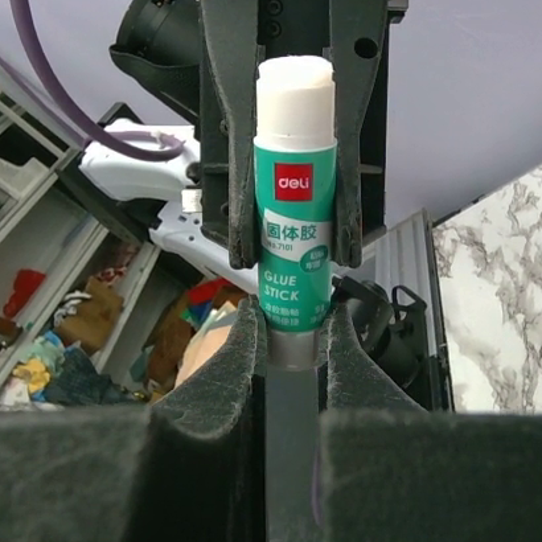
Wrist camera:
Along the camera's viewing axis, the green glue stick is 11.2 cm out.
The physical width of the teal label at (294, 183) comes out to 1.6 cm.
End to end, the green glue stick spans about 7.5 cm.
Width-wise, the green glue stick comes in at 1.8 cm.
